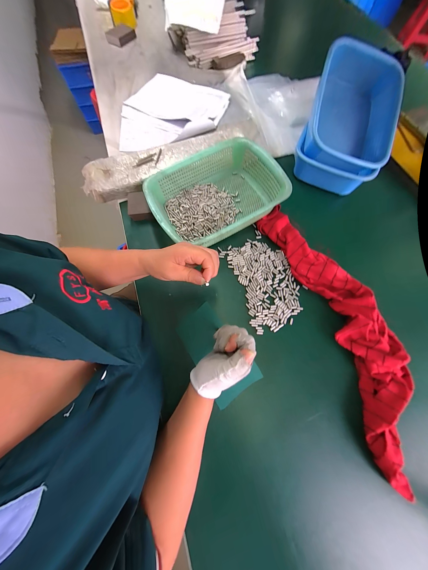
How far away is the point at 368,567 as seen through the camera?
0.904 ft

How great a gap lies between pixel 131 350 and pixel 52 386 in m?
0.09

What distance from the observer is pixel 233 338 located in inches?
11.29

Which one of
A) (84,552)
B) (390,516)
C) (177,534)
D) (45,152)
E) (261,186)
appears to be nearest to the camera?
(84,552)

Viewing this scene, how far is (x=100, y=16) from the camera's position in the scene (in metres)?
0.82

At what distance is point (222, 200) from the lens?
0.49 meters

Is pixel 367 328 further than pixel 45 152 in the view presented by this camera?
No

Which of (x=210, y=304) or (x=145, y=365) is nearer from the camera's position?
(x=145, y=365)

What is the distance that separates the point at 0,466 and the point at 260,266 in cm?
43.5

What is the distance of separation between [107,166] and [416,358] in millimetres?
919

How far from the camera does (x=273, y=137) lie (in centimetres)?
59.8

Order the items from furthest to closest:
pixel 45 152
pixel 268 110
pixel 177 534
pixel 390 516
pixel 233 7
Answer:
pixel 45 152
pixel 233 7
pixel 268 110
pixel 390 516
pixel 177 534

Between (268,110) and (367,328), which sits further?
(268,110)

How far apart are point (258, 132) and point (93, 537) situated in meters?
0.87

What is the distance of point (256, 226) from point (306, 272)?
0.545 ft

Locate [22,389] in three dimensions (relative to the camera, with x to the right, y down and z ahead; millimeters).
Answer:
(-151, 82, 148)

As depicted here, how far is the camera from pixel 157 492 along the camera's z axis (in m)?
0.25

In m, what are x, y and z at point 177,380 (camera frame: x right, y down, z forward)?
(-0.068, 0.179, 0.352)

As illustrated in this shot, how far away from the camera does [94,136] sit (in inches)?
63.62

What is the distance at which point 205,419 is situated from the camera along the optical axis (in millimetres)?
299

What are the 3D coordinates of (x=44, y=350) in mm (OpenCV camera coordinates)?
(-149, 58, 166)

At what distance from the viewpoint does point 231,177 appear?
1.692 ft

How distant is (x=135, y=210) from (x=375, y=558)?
744 mm
